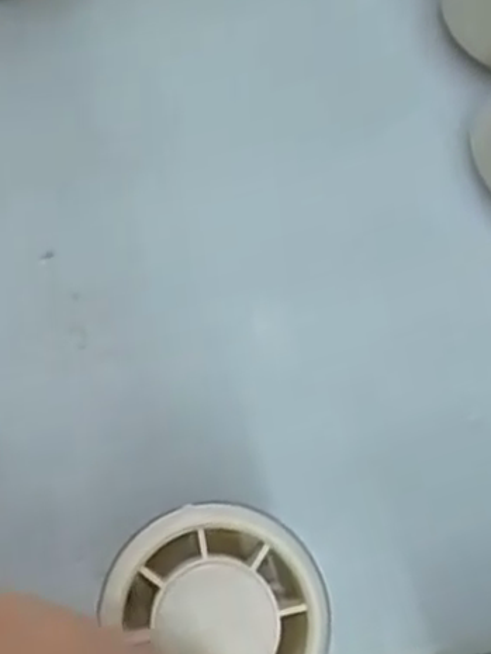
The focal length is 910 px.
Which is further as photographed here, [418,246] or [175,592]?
[418,246]

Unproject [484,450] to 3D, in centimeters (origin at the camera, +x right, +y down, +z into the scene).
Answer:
(7.9, 4.1, 31.0)

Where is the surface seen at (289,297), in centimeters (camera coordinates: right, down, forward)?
(1.5, -1.1, 31.8)

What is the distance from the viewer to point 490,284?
322 mm

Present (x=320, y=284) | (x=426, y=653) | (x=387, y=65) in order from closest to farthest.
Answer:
(x=426, y=653)
(x=320, y=284)
(x=387, y=65)

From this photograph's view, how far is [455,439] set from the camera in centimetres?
31.2

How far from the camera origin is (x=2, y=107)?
32.3 centimetres

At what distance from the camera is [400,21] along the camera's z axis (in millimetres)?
356

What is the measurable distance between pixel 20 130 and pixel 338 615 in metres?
0.197

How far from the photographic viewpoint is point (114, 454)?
29.8 centimetres

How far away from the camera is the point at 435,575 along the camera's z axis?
0.297 m

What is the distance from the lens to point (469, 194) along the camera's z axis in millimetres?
329

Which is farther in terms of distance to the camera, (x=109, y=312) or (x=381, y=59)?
(x=381, y=59)

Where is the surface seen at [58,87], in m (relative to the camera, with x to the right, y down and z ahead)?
(-0.069, -0.088, 0.326)

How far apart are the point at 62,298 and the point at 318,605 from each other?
134mm

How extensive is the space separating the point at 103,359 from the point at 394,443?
10.2cm

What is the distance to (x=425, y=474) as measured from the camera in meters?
0.308

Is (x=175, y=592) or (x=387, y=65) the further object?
(x=387, y=65)

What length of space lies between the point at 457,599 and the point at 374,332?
0.293 ft

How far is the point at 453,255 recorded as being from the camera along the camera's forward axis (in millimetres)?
323

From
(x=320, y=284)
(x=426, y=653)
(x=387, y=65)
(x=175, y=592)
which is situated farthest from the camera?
(x=387, y=65)

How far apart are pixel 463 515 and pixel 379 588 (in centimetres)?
3.7

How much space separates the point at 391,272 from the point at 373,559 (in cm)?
9.7
